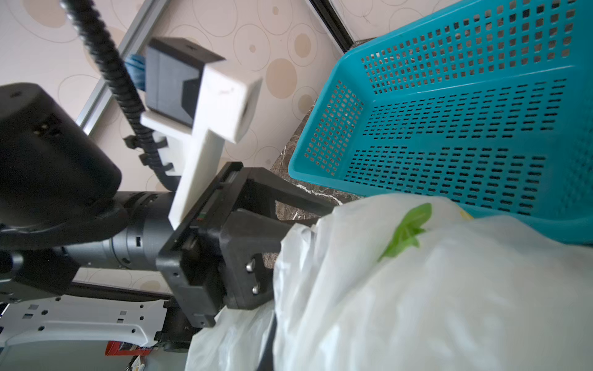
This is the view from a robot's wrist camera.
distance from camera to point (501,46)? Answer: 10.6 in
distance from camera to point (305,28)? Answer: 24.2 in
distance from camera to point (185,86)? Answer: 3.6 in
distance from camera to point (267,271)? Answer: 5.7 in
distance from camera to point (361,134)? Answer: 17.2 in
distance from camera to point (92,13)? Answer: 3.2 in
